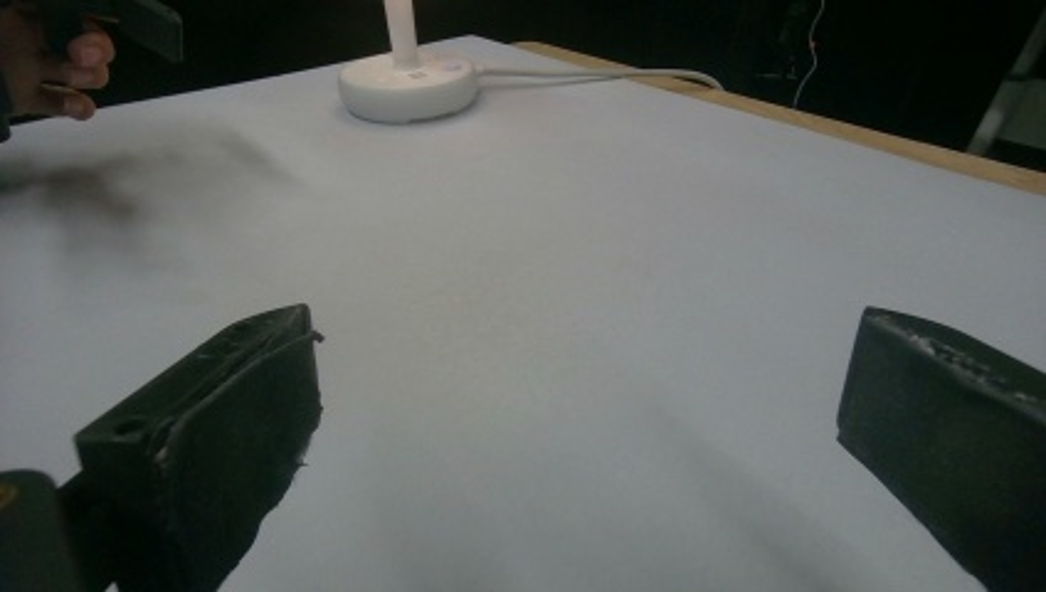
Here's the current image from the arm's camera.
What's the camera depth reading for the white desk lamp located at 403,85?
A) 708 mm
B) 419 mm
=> B
